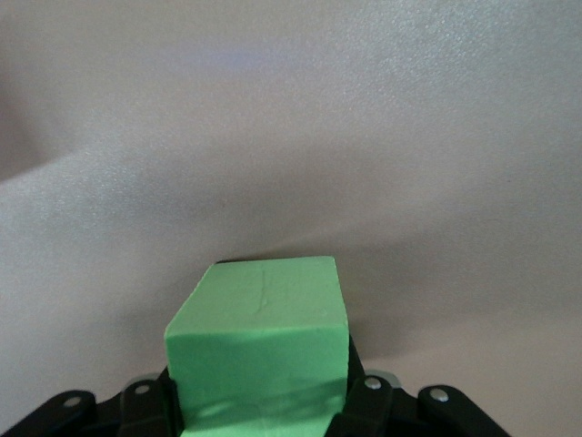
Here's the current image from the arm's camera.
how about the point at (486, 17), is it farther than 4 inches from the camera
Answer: Yes
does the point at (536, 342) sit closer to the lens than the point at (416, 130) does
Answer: No
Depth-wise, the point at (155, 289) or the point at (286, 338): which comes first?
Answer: The point at (286, 338)
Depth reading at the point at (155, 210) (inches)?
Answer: 6.4 inches
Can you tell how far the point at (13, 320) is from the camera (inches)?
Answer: 7.3 inches
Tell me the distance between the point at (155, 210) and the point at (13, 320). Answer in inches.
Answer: 4.1 inches
